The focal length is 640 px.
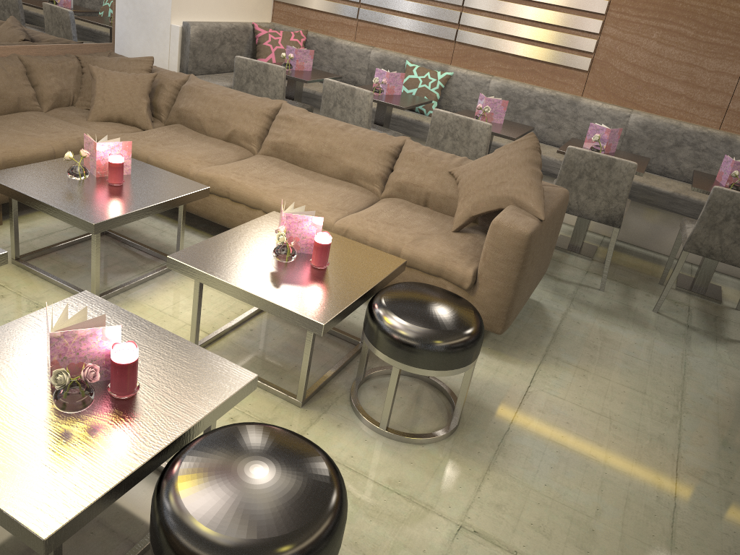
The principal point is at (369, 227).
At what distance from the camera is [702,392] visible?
9.29 feet

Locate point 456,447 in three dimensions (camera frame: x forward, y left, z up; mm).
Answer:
(2218, -300, -765)

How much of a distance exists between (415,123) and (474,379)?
2.66m

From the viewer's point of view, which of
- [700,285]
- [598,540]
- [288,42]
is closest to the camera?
[598,540]

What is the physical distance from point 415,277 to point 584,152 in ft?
4.33

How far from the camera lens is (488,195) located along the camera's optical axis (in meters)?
2.88

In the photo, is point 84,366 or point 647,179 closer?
point 84,366

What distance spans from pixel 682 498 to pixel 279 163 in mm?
2402

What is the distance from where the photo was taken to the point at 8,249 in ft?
9.62

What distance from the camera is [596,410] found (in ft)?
8.43

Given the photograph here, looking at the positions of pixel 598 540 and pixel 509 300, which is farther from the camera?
pixel 509 300

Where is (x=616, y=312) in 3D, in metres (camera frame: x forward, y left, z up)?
(3.43, -1.32, -0.46)

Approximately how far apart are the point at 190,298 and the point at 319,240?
0.81 meters

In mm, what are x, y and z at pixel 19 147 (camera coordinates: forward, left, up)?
(3076, 1689, 386)

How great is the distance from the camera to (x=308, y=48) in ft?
18.3

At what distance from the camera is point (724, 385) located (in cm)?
292

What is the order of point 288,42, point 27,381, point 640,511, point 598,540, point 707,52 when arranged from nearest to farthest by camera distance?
1. point 27,381
2. point 598,540
3. point 640,511
4. point 707,52
5. point 288,42

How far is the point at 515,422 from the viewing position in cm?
241

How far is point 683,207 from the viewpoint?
164 inches

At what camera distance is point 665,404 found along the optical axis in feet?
8.84

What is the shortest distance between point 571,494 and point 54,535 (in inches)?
62.2

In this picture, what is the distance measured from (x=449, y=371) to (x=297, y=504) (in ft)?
2.93

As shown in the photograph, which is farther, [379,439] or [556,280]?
[556,280]
